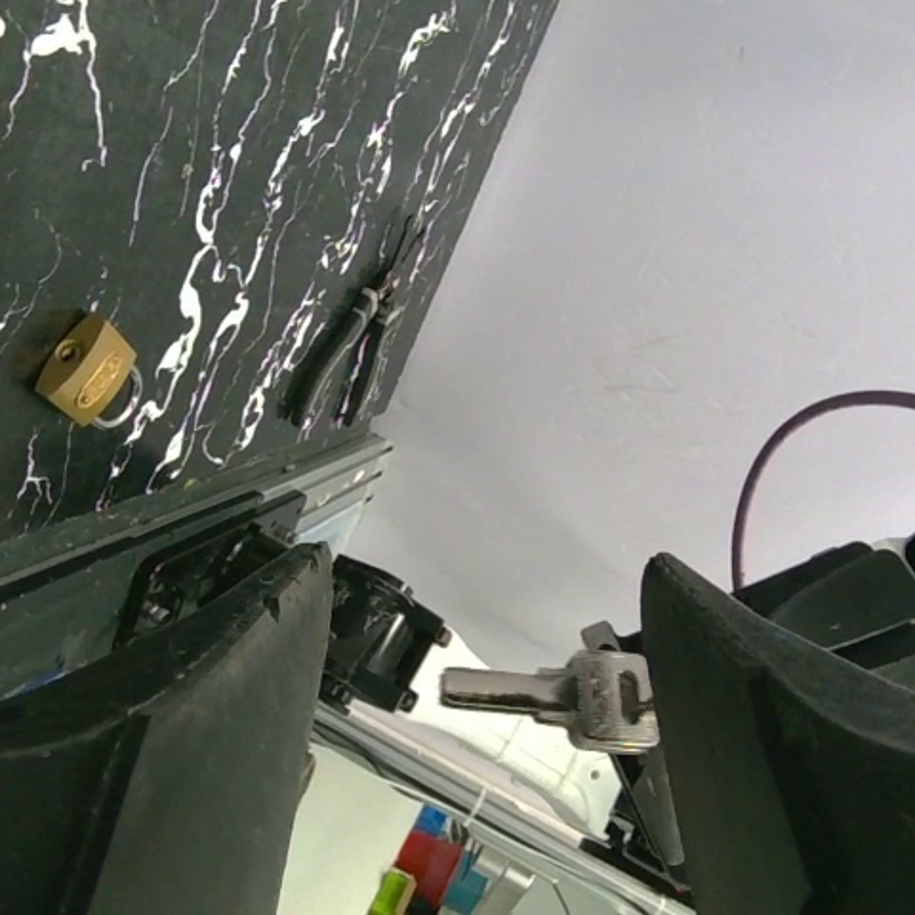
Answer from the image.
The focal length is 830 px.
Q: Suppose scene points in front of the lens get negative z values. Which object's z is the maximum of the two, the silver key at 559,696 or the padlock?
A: The silver key.
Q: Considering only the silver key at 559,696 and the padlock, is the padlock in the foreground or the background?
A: The background.
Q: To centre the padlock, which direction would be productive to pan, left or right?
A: Left.
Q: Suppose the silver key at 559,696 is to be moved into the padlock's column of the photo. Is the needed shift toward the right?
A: No.
